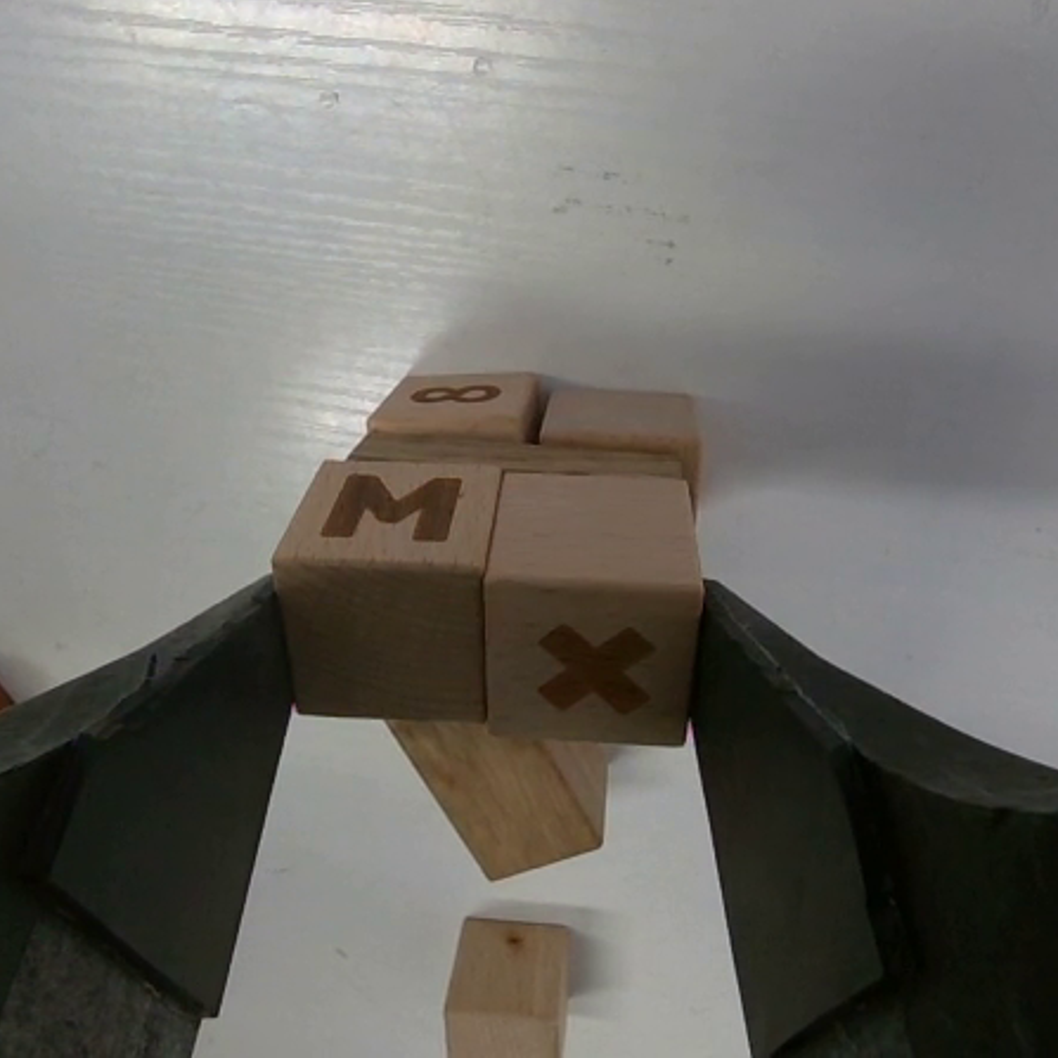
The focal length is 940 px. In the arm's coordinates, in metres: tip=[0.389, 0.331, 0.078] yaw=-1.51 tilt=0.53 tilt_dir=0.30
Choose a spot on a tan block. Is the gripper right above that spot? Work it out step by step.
Tan block: pixel (590, 585)
Spot straight below the gripper: (490, 601)
Error right in the picture ≈ 0.017 m
Error up in the picture ≈ 0.012 m
Picture right, in the arm's axes = (cos(yaw), sin(yaw)) = (cos(-1.51), sin(-1.51)) = (0.061, -0.998)
Picture up, in the arm's axes = (-sin(yaw), cos(yaw)) = (0.998, 0.061)
Move = error right * picture right + error up * picture up = 0.017 * (0.061, -0.998) + 0.012 * (0.998, 0.061) = (0.013, -0.016) m
New position = tip + move = (0.389, 0.331) + (0.013, -0.016) = (0.402, 0.315) m
Length of the move = sqrt(0.013^2 + (-0.016)^2) = 0.021 m
Lined up (within 0.02 m)? 0.021 >= 0.02, so no
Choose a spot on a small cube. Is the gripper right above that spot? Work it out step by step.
Small cube: pixel (507, 997)
Spot straight below the gripper: (490, 601)
Error right in the picture ≈ -0.005 m
Error up in the picture ≈ -0.136 m
Picture right, in the arm's axes = (cos(yaw), sin(yaw)) = (cos(-1.51), sin(-1.51)) = (0.061, -0.998)
Picture up, in the arm's axes = (-sin(yaw), cos(yaw)) = (0.998, 0.061)
Move = error right * picture right + error up * picture up = -0.005 * (0.061, -0.998) + (-0.136) * (0.998, 0.061) = (-0.136, -0.003) m
New position = tip + move = (0.389, 0.331) + (-0.136, -0.003) = (0.253, 0.328) m
Length of the move = sqrt((-0.136)^2 + (-0.003)^2) = 0.136 m
Lined up (within 0.02 m)? 0.136 >= 0.02, so no
